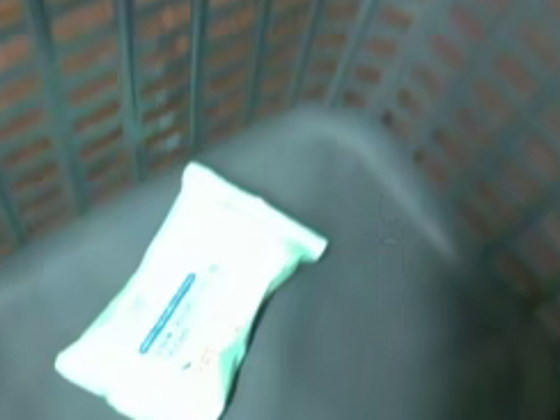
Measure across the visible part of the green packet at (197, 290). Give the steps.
Actual span ≈ 12.8 cm
Opposite edges: (124, 412), (255, 196)
Span in the image = √((255 - 124)² + (412 - 196)²) = 253 px
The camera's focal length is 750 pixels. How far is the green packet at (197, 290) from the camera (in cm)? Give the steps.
Depth = focal length × actual span / span in the image = 750 × 12.8 / 253 = 37.9 cm
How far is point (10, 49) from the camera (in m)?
0.275
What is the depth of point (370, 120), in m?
0.440
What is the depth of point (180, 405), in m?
0.361
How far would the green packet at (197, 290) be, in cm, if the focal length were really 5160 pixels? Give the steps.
Depth = focal length × actual span / span in the image = 5160 × 12.8 / 253 = 261.1 cm
